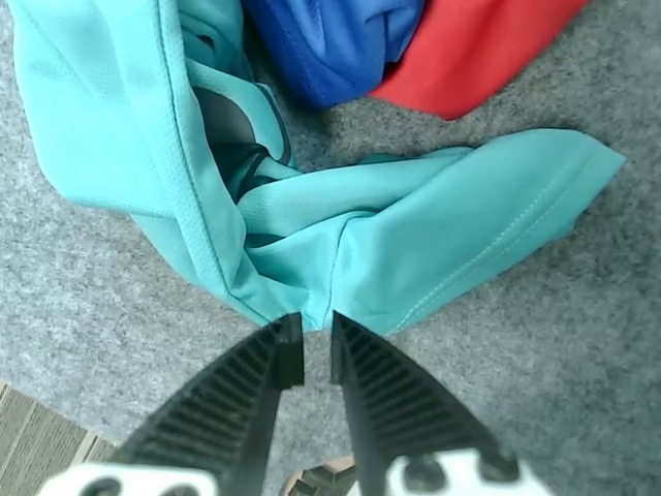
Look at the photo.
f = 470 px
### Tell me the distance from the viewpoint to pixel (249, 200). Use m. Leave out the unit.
0.175

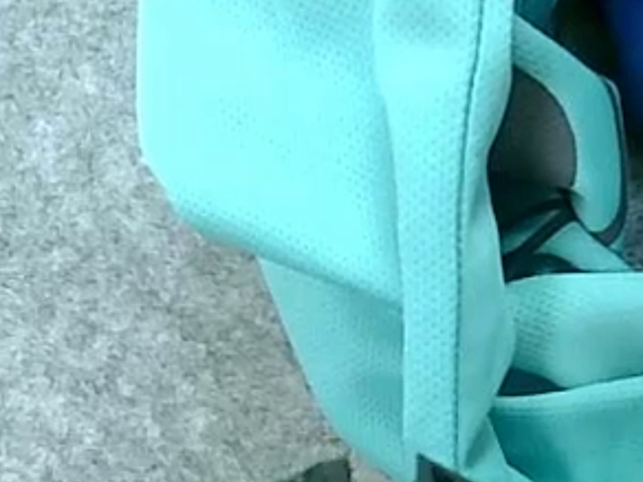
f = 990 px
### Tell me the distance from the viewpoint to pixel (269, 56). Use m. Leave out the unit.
0.179

